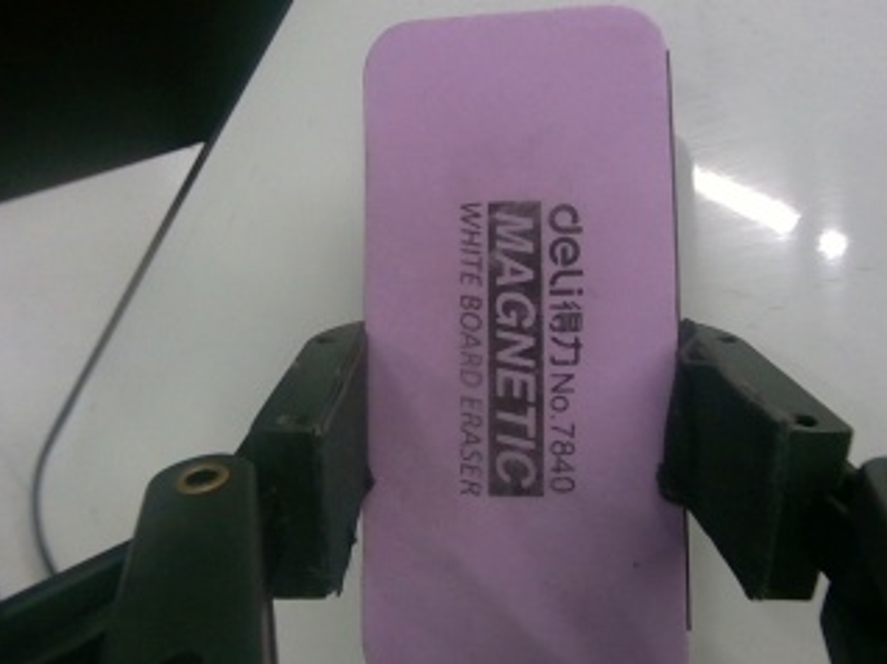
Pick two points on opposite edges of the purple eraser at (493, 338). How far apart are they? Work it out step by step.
Real size ≈ 4.5 cm
Edge pixels: (369, 338), (676, 338)
Size in pixels = 676 - 369 = 307 px
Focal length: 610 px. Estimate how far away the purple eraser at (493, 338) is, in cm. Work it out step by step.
Distance = focal length · real size / size in pixels = 610 · 4.5 / 307 = 8.9 cm
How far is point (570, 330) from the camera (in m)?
0.089
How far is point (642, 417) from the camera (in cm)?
8.9
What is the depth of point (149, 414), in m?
0.174
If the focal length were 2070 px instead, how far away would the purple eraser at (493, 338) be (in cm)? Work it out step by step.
Distance = focal length · real size / size in pixels = 2070 · 4.5 / 307 = 30.3 cm
